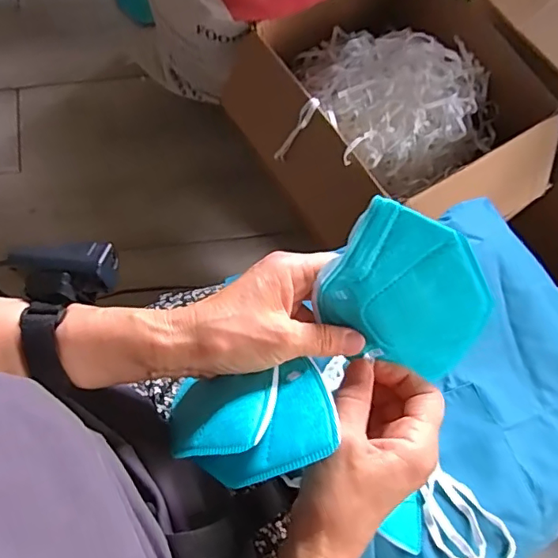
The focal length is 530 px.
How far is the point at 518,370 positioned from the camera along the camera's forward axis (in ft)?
1.66

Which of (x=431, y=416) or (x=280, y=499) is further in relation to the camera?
(x=280, y=499)

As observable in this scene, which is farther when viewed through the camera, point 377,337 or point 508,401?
point 508,401

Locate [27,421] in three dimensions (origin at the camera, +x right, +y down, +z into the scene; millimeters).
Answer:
(-116, 66, 228)

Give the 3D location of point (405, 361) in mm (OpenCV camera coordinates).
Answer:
(84, 56, 354)

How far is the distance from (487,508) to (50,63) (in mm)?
1153

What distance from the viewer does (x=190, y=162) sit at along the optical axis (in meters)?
1.07

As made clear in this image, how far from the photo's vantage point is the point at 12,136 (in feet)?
3.51

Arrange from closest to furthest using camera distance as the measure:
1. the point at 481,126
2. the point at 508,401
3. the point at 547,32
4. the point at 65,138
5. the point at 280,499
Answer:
the point at 280,499, the point at 508,401, the point at 547,32, the point at 481,126, the point at 65,138

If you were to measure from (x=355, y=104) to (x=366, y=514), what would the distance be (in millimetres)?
611

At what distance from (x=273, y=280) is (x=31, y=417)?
162 mm

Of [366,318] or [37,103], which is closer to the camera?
[366,318]

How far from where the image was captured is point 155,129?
1.10 meters

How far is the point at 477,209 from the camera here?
1.876 ft

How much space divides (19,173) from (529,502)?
1.04 m

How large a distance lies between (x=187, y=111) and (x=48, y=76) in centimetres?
31.0

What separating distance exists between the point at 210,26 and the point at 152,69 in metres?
0.38

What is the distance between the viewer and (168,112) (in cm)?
110.7

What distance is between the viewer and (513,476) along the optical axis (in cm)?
44.9

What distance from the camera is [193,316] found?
0.32 meters

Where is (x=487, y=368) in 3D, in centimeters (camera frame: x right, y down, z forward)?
(19.3, 8.5, 49.9)

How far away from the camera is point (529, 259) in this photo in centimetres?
55.7

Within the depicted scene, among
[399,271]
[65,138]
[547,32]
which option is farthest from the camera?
[65,138]
